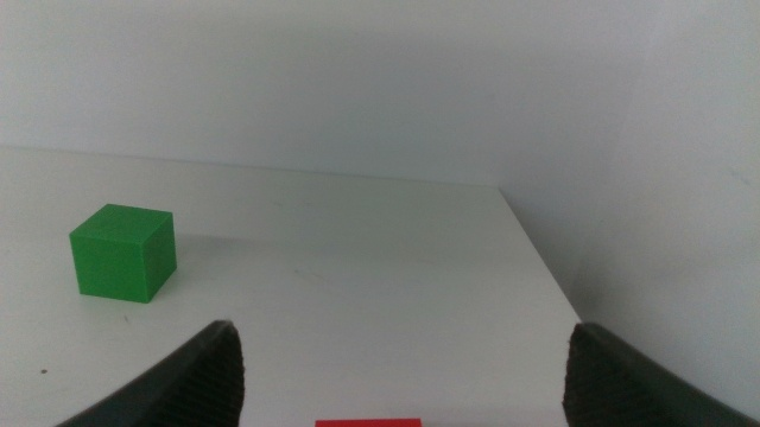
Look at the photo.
How far does the camera sit from the green cube? Answer in centimetres. Answer in JSON. Answer: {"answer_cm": 37.1}
What's the green cube's width? Answer in centimetres. Answer in JSON. Answer: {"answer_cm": 7.4}
